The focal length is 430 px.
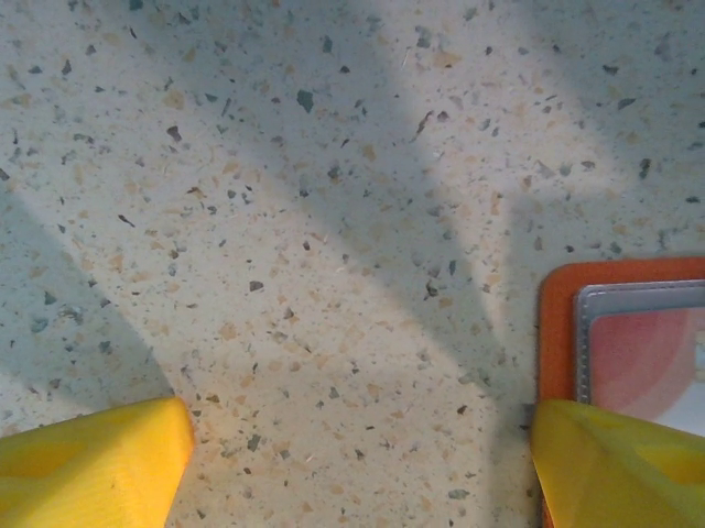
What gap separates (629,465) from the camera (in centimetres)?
6.3

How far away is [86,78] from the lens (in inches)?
3.41

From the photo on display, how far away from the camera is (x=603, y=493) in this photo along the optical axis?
6.8 centimetres

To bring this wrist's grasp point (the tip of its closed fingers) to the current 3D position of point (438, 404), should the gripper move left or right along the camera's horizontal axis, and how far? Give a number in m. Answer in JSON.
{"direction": "right", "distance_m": 0.018}

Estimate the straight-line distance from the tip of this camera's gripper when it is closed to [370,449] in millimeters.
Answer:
8

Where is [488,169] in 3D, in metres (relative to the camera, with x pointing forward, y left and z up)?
(0.090, -0.029, 0.020)

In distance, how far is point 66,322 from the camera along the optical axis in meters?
0.091

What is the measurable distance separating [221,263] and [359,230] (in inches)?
1.18

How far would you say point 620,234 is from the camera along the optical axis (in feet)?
0.300

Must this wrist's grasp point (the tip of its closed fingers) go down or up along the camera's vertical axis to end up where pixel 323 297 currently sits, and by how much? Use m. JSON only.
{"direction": "up", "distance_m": 0.027}

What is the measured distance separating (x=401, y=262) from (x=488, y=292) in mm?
20

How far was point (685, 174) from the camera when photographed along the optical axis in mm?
91

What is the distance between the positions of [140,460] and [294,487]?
0.036 meters

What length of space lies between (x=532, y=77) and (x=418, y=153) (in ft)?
0.093

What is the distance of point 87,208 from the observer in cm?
8.9

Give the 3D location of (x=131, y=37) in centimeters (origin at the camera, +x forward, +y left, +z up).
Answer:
(8.6, 4.5, 4.6)

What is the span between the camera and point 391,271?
9.1 cm

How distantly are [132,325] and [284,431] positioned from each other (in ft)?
0.132

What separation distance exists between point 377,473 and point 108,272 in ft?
0.240

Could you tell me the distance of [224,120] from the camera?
88 millimetres

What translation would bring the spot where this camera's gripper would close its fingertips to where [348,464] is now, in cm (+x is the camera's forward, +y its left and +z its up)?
(0.2, 0.2, -1.1)

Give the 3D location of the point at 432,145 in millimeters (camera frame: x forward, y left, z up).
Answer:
(89, -17, 25)
